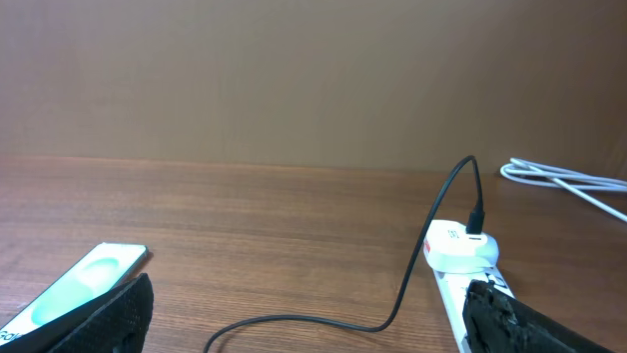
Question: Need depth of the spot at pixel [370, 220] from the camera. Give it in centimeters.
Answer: 47.4cm.

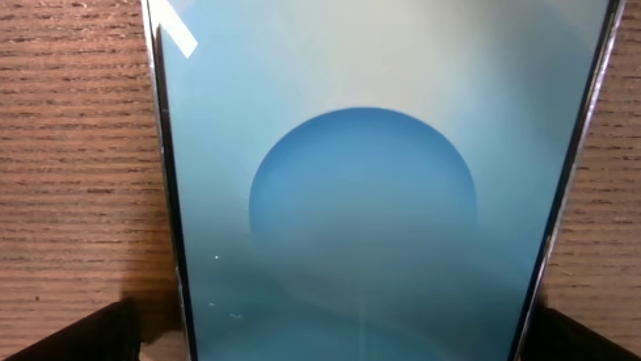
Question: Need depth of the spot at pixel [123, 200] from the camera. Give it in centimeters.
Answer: 8.8cm.

